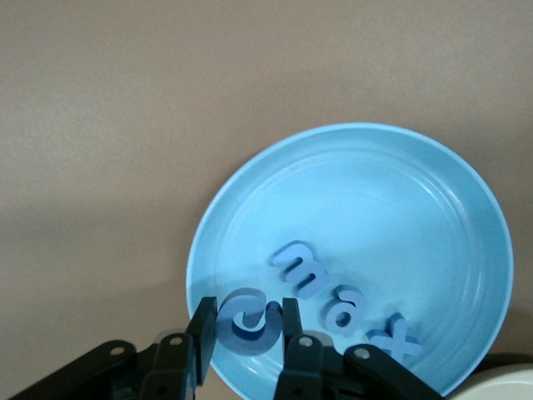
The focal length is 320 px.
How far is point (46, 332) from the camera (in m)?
0.222
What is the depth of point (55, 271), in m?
0.214
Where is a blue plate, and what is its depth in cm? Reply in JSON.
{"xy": [400, 220], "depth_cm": 20.8}
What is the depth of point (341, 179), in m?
0.200
